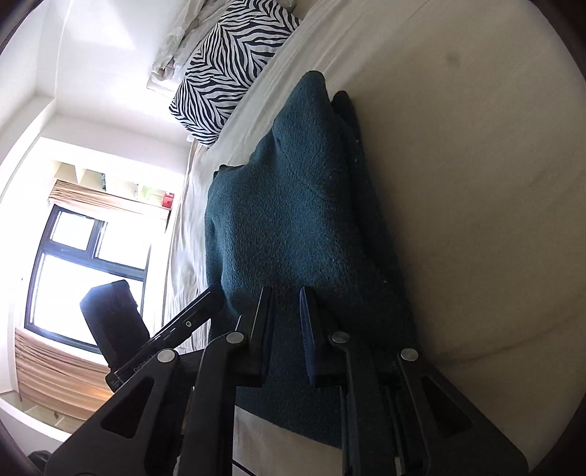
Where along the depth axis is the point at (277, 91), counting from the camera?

Somewhere near 29.2 cm.

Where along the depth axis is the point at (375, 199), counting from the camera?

Somewhere near 12.3 cm.

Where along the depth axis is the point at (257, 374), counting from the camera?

Somewhere near 6.5 cm.

